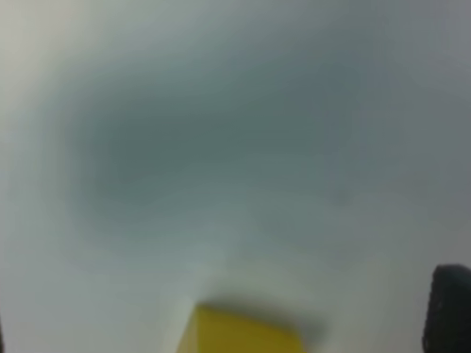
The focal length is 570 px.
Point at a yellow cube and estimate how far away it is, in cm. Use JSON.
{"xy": [243, 349], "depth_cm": 19.8}
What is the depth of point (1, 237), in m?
0.189
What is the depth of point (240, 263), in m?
0.198
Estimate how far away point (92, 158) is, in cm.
18.2
